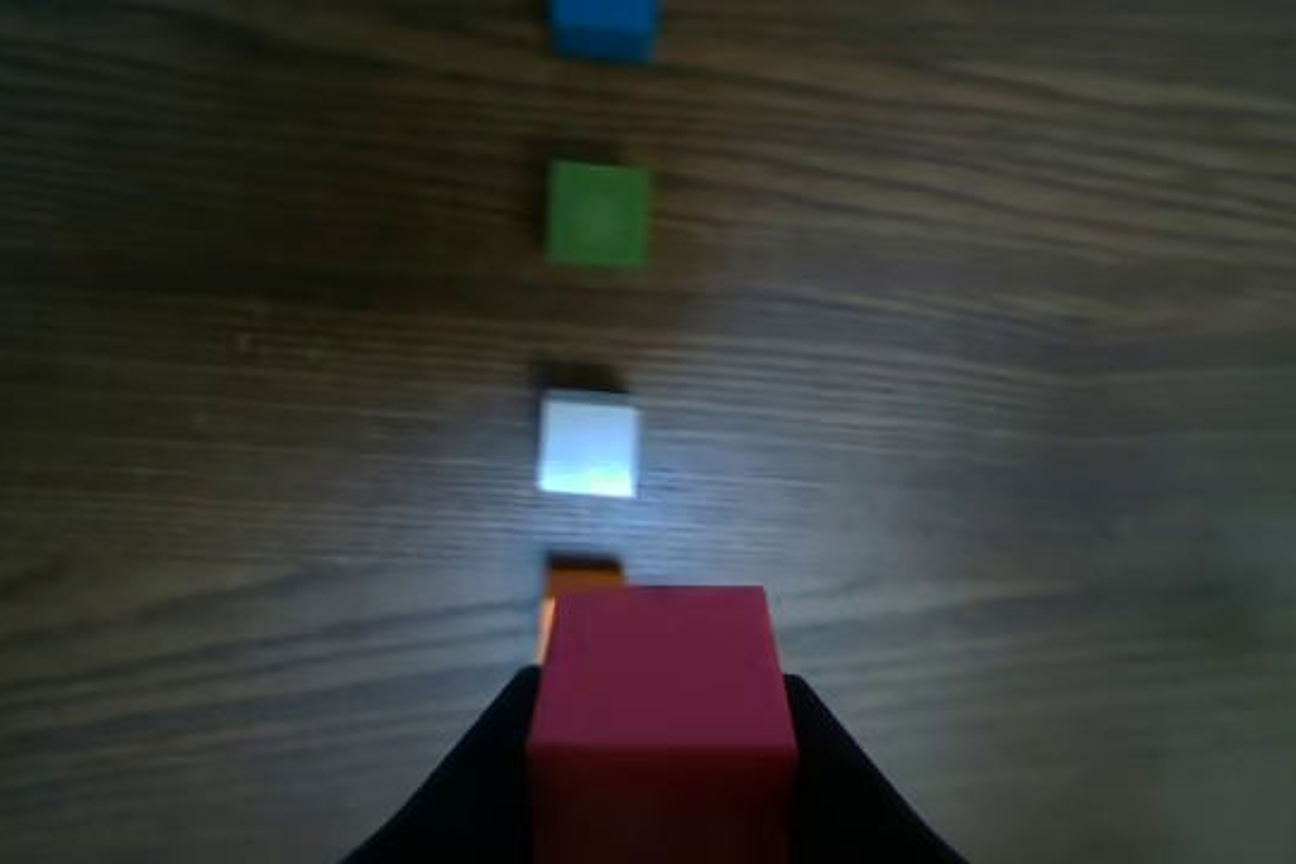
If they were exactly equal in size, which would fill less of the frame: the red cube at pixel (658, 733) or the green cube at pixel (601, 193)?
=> The green cube.
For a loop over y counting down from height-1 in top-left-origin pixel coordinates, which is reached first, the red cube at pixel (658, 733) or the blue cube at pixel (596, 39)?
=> The red cube.
